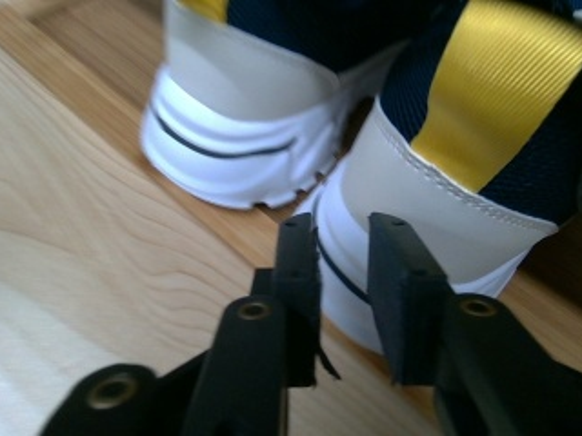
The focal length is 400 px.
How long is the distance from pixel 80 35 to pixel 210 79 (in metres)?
0.15

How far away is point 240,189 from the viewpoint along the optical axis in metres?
0.16

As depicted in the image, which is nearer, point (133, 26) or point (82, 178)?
point (82, 178)

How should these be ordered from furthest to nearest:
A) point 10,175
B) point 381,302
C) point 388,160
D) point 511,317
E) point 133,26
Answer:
point 133,26 > point 10,175 > point 388,160 > point 381,302 > point 511,317

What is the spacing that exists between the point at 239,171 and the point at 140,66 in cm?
11.5

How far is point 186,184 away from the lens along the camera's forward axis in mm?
161

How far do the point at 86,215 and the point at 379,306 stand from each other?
14.4cm

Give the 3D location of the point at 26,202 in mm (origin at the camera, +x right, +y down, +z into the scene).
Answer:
(-118, -7, 181)

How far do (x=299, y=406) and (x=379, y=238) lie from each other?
0.268ft

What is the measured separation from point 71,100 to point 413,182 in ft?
0.58

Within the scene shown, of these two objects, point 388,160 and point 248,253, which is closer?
point 388,160

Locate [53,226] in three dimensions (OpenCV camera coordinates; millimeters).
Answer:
(-102, 4, 175)

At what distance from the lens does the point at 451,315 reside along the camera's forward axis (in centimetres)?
6.7

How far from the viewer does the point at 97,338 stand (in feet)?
0.50

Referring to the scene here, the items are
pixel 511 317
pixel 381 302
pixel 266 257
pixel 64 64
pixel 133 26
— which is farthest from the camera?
pixel 133 26

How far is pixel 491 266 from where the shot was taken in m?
0.11

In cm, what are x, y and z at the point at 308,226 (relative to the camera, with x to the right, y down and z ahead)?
(0.5, 0.2, 10.2)

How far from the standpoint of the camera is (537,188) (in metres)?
0.10

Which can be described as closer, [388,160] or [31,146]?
[388,160]

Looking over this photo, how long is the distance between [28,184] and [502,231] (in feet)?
0.65

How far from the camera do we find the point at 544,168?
96 millimetres

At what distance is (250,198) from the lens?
0.536 ft

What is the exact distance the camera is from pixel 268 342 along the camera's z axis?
0.206 feet
